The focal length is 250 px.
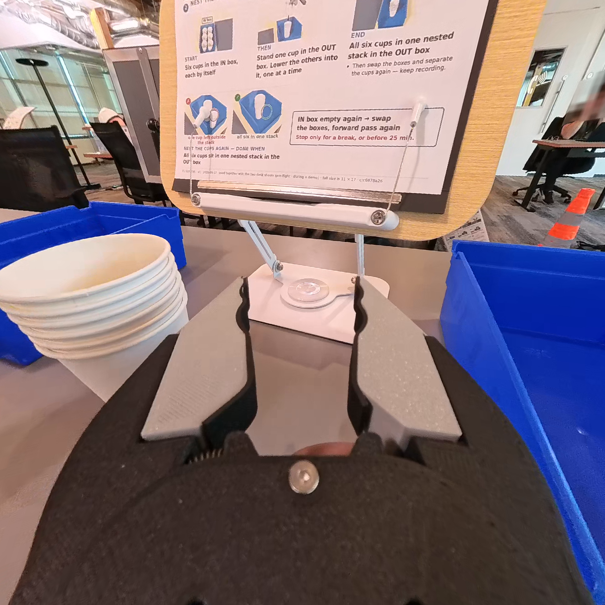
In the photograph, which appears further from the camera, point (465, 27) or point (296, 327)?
point (296, 327)

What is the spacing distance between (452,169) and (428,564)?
23.7cm

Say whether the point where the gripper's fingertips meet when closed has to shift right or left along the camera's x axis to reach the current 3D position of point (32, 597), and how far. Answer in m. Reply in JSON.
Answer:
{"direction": "left", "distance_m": 0.041}

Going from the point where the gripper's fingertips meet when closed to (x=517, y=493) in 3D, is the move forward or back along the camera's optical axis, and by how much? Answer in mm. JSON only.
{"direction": "back", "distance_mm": 102}

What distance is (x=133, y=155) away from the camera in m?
2.30

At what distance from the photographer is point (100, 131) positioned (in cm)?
222.7

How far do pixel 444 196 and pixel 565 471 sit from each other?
0.22m

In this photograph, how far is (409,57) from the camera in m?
0.20

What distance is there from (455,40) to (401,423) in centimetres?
26.6

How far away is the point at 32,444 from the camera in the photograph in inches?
8.30

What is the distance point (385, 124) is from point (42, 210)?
2.22m

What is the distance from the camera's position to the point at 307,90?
8.89 inches

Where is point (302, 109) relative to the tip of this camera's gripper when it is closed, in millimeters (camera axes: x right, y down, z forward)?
(0, -160, 78)

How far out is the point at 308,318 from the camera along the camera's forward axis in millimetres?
336

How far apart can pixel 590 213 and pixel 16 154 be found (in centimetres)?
558.6

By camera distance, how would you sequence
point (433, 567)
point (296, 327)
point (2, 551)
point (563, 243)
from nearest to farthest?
point (433, 567)
point (2, 551)
point (296, 327)
point (563, 243)

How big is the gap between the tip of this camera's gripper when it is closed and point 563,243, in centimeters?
180.7

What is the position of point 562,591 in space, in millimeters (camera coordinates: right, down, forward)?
(41, 46, 40)

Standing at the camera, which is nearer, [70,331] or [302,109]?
[70,331]

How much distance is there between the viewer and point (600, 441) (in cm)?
20.3

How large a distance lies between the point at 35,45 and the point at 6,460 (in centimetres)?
836.6

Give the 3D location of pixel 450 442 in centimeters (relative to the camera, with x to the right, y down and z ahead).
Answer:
(3.5, 3.3, 6.0)

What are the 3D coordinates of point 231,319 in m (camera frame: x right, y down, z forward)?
(-0.028, 0.006, 0.098)

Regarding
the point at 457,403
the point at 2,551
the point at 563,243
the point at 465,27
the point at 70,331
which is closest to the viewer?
the point at 457,403

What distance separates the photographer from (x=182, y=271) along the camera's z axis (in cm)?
46.1

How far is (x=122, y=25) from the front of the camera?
15.492ft
